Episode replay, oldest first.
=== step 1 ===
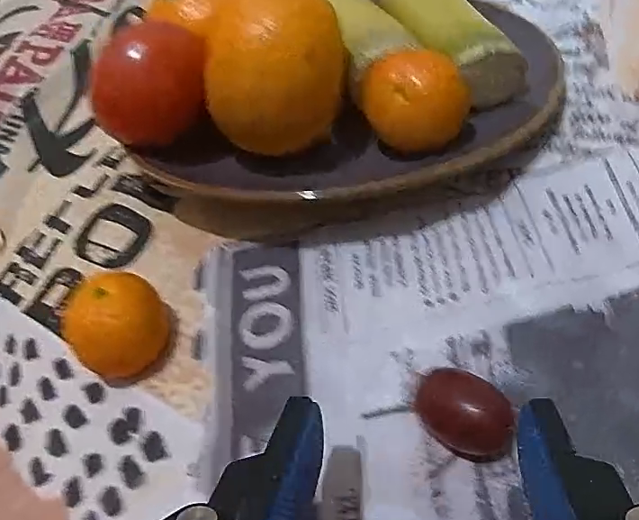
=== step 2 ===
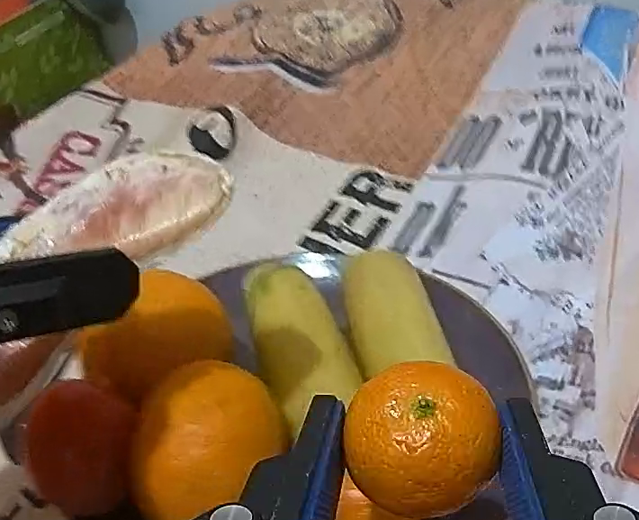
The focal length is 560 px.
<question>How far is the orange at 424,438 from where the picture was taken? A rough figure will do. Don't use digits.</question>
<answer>Ninety-nine millimetres.</answer>
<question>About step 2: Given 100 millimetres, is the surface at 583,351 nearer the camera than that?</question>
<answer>No.</answer>
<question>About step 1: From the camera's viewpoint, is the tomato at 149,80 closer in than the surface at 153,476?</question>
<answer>No.</answer>
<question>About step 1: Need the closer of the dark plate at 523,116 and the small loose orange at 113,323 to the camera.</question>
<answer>The small loose orange.</answer>
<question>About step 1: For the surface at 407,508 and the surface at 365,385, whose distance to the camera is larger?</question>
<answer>The surface at 365,385.</answer>
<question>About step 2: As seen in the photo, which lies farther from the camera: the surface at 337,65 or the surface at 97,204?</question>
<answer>The surface at 337,65.</answer>
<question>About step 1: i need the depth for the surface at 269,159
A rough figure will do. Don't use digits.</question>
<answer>Two hundred three millimetres.</answer>
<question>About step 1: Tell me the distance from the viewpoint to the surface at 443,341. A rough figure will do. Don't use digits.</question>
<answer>One hundred fifty-five millimetres.</answer>
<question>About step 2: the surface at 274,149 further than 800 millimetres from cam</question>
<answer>No.</answer>
